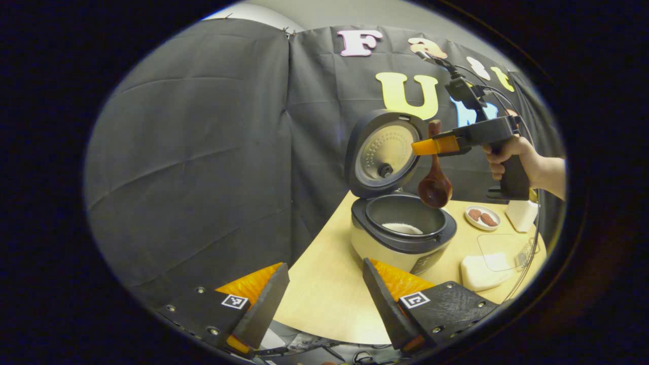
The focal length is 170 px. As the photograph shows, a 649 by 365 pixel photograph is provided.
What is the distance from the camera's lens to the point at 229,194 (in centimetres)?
62.5

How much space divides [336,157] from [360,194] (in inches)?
19.38

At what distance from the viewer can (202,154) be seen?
490mm

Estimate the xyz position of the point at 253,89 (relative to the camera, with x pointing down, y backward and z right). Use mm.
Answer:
(-553, -612, -357)

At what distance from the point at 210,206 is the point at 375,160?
0.646m

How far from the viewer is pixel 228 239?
24.43 inches

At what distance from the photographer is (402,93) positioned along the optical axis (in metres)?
0.667

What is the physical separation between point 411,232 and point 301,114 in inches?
34.17

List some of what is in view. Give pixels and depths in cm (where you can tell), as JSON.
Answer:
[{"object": "wooden spoon", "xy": [434, 187]}, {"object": "open rice cooker", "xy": [403, 235], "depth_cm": 29.4}]

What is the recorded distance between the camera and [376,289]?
9.1cm

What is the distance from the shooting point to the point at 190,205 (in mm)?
465

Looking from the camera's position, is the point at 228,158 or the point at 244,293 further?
the point at 228,158

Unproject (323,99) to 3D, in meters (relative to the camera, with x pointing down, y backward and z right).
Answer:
(-0.565, -0.801, -0.007)

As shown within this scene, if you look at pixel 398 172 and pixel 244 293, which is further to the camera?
pixel 398 172

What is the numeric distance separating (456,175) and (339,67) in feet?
3.193

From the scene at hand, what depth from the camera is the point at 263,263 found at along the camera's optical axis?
79.8cm

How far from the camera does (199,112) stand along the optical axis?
430 mm

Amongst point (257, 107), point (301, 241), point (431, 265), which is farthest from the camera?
point (301, 241)
